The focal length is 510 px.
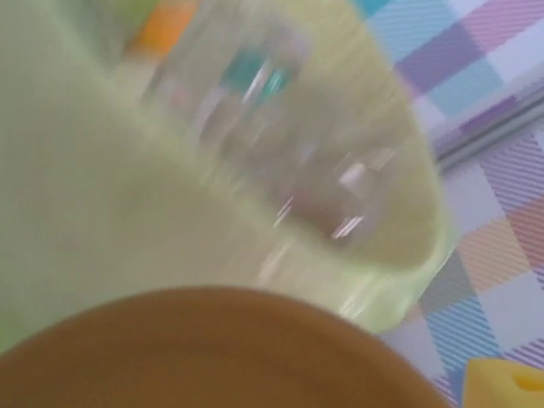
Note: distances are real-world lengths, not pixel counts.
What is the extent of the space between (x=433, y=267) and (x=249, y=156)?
0.116m

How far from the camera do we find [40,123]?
0.372 feet

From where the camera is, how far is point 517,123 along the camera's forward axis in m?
0.705

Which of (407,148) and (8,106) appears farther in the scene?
(407,148)

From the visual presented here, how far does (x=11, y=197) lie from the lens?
12.5cm

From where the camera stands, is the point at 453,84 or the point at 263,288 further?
the point at 453,84

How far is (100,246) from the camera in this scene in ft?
0.409

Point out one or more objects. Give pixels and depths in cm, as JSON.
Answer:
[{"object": "bin", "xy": [66, 165], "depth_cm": 11.6}]

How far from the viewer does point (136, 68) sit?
0.662 ft

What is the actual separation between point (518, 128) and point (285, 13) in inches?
20.16

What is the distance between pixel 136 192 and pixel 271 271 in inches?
1.44

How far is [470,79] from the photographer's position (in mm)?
629

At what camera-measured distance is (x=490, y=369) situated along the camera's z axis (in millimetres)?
80

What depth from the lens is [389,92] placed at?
316 mm

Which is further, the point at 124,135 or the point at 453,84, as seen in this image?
the point at 453,84

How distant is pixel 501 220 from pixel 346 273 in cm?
65.6

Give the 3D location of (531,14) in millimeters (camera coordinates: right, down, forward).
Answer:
(294, -214, 544)

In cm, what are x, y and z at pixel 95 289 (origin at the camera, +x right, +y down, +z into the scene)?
(-4.4, 2.1, 13.3)
